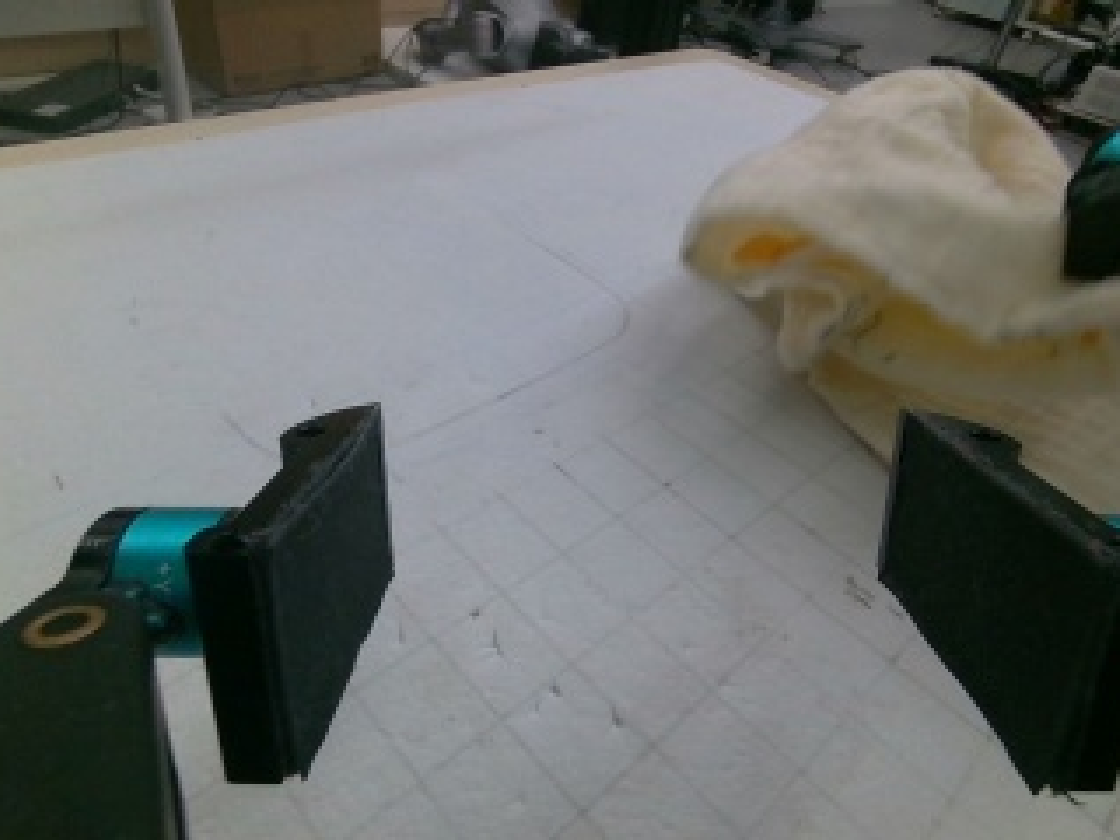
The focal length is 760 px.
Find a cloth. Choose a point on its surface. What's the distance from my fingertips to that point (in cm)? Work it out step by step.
Where the fingertips would meet: pixel (628, 470), depth: about 11.4 cm
Cloth: pixel (880, 225), depth: about 20.2 cm
Forward = object depth - fingertip depth = 20.2 - 11.4 = 8.8 cm
Right of the fingertips: about 7.5 cm
Down from the fingertips: about -5.9 cm
Straight-line distance = sqrt(forward^2 + right^2 + down^2) = sqrt(8.8^2 + 7.5^2 + (-5.9)^2) = 13.0 cm
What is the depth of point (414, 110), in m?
0.417
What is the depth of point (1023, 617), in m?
0.076
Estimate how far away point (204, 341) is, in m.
0.238
